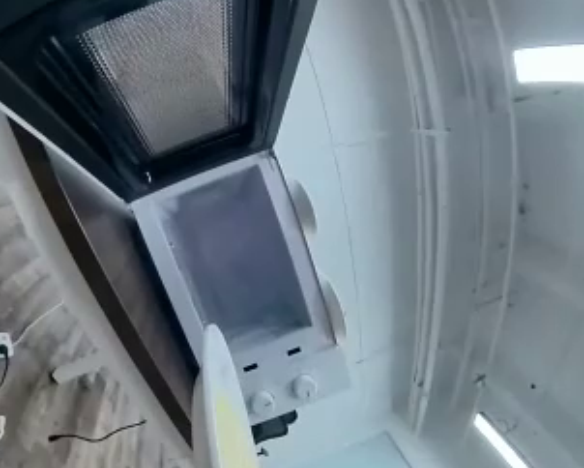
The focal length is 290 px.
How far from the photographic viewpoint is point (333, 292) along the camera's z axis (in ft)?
1.50

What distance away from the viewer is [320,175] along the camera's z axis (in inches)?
102.02

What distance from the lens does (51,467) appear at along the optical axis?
57.3cm

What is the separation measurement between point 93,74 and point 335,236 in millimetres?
2638

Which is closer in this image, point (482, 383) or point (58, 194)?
point (58, 194)

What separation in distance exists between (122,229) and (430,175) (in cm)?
256.2

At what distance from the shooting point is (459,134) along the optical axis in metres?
2.57

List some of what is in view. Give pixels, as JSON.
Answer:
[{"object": "plate", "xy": [217, 412]}]

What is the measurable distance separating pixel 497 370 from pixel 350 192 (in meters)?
2.46

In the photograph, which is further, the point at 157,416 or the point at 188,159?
the point at 188,159

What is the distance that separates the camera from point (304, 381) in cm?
41.7

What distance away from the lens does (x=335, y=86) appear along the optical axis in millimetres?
2473

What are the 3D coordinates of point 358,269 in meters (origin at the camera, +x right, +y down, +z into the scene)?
(0.662, 0.335, 2.937)

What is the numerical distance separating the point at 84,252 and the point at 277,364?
0.34 m

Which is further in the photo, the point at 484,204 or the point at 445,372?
the point at 445,372

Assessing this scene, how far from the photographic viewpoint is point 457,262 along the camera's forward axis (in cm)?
287.4

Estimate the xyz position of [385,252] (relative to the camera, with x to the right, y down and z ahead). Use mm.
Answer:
(938, 158, 2996)

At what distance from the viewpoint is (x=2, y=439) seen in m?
0.46
